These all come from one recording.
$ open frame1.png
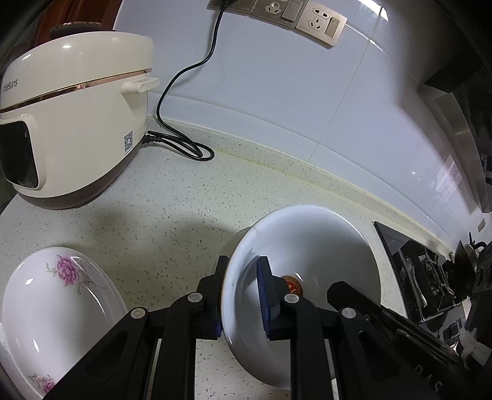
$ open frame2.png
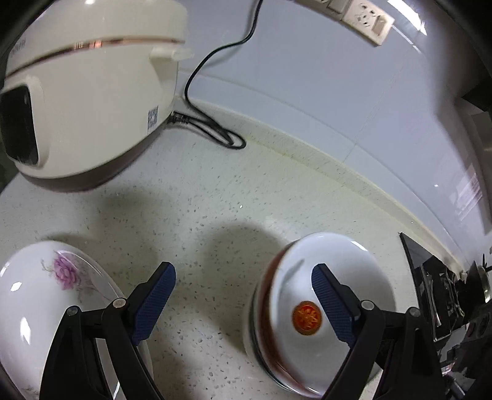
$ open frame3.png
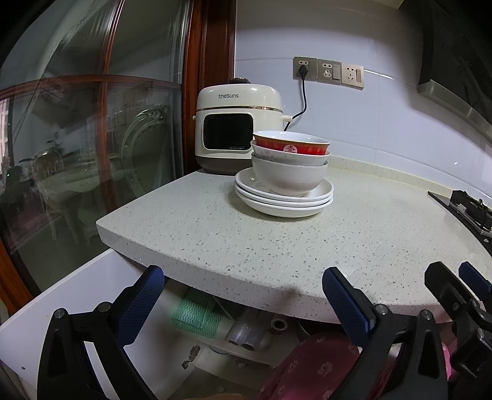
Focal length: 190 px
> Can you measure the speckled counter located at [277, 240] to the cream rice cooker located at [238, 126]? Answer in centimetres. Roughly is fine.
26
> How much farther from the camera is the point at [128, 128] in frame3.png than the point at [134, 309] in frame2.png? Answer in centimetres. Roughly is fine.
33
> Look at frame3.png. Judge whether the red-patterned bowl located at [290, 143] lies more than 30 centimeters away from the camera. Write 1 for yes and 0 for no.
0
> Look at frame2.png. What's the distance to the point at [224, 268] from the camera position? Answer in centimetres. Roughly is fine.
17
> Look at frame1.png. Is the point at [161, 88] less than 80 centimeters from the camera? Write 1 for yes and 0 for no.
1
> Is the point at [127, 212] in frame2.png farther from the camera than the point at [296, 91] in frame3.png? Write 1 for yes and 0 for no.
0
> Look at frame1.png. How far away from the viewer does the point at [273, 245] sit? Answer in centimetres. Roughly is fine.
12
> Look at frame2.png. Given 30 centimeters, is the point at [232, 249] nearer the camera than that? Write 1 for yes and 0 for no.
1
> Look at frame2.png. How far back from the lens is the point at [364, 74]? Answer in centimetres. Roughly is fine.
22
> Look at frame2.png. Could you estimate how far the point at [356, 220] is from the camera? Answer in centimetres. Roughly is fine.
31
